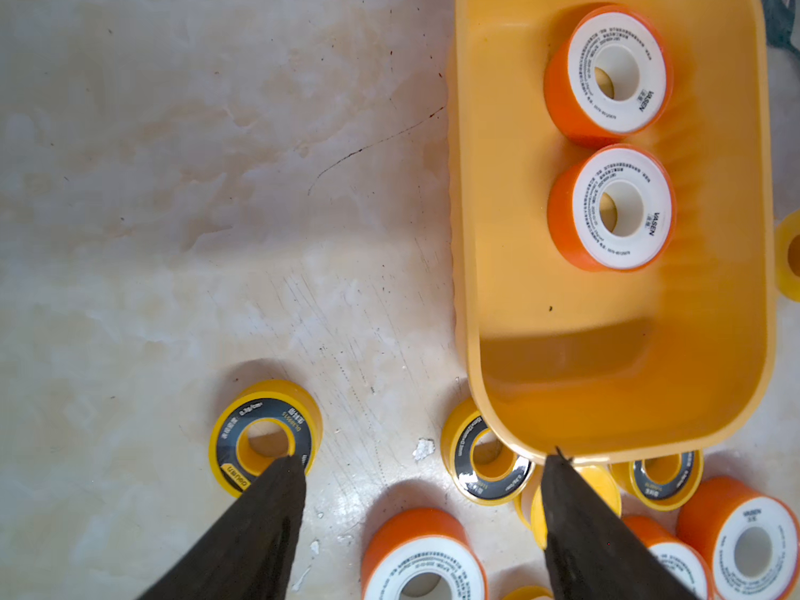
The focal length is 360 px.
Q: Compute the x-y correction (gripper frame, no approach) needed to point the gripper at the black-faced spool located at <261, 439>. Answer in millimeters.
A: left: 85 millimeters, down: 77 millimeters
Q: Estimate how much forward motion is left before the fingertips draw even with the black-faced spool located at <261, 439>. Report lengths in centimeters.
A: about 7.8 centimeters
